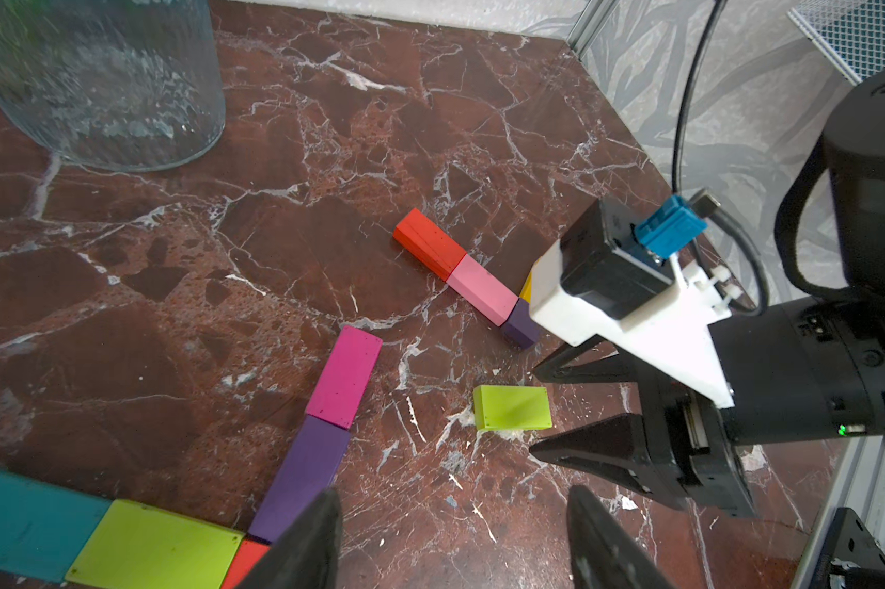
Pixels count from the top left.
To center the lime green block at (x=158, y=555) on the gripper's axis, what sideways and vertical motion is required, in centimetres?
left by 13.7 cm; down by 8.1 cm
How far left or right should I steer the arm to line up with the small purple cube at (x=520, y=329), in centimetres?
right by 5.7 cm
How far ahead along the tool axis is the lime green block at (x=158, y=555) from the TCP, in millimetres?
33 mm
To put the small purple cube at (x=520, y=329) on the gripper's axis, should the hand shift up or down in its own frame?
down
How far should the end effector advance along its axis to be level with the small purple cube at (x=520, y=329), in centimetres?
19.5 cm
